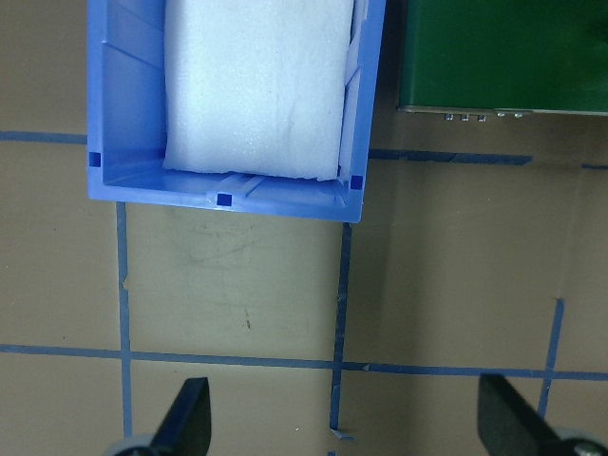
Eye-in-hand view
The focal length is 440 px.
After a 16 cm push forward along its pointing axis, is the end effector still shy of the white foam? Yes or no?
yes
which way in the cam pic up or down so the jaws face the white foam
up
Quick one: lateral offset from the jaws to the white foam, in centimeters?
6.2 left
